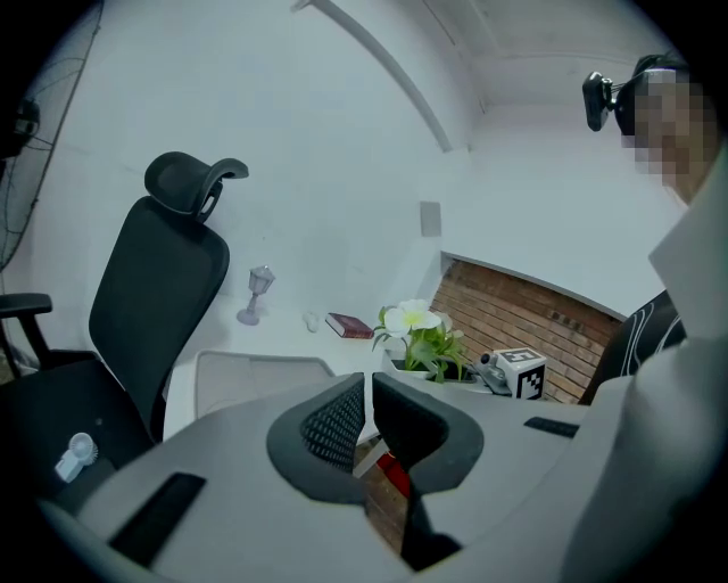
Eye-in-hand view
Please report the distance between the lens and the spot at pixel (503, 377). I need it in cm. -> Measured from the camera, the spot at pixel (503, 377) is 18.6 cm away.
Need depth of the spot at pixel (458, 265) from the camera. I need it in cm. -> The spot at pixel (458, 265) has a depth from the camera of 106.5 cm.
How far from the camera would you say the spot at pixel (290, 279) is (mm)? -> The spot at pixel (290, 279) sits 677 mm from the camera.
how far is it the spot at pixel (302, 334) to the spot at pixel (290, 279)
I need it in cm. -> The distance separating the spot at pixel (302, 334) and the spot at pixel (290, 279) is roughly 23.4 cm.
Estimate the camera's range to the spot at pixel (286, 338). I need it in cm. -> The camera sees the spot at pixel (286, 338) at a depth of 51.8 cm.
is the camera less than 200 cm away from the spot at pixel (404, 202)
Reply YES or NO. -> YES
